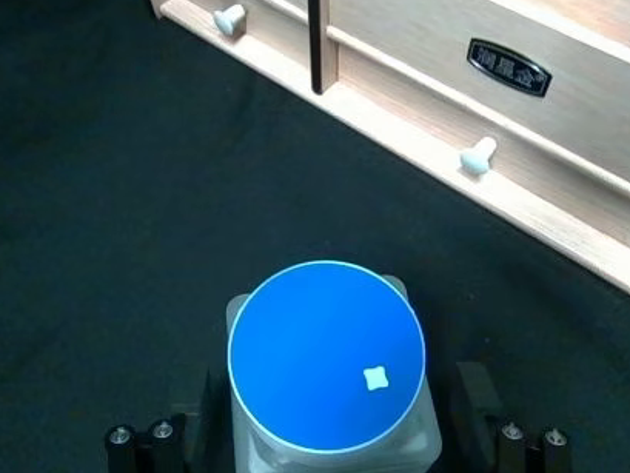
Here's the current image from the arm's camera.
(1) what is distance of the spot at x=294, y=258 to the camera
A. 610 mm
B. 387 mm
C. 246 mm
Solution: C
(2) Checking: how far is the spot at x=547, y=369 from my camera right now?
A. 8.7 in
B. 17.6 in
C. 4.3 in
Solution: A
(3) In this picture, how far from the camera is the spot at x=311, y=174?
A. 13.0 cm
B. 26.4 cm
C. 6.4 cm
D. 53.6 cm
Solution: B
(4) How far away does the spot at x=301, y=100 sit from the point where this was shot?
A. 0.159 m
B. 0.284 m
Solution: B
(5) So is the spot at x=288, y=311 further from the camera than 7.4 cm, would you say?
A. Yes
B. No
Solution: A
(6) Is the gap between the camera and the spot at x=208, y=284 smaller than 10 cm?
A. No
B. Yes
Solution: A
